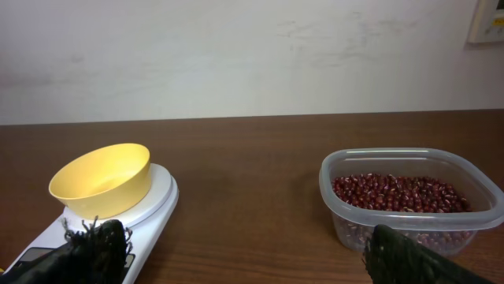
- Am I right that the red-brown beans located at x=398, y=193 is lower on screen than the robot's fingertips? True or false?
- false
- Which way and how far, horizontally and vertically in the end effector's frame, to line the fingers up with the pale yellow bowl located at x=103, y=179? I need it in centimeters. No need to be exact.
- left by 22 centimeters, down by 13 centimeters
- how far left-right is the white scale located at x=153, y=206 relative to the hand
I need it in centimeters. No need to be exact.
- left by 12 centimeters
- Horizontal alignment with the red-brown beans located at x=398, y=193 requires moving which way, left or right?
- right
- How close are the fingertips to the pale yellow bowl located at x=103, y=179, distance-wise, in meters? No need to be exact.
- about 0.35 meters
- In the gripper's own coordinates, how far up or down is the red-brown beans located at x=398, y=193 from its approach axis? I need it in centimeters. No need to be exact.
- down by 10 centimeters
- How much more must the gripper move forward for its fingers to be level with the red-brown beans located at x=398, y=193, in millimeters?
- about 163 millimeters
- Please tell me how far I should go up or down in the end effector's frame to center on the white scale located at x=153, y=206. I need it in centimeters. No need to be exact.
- down by 14 centimeters
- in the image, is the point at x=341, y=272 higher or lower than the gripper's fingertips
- lower
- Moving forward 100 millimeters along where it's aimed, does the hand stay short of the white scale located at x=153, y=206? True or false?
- true
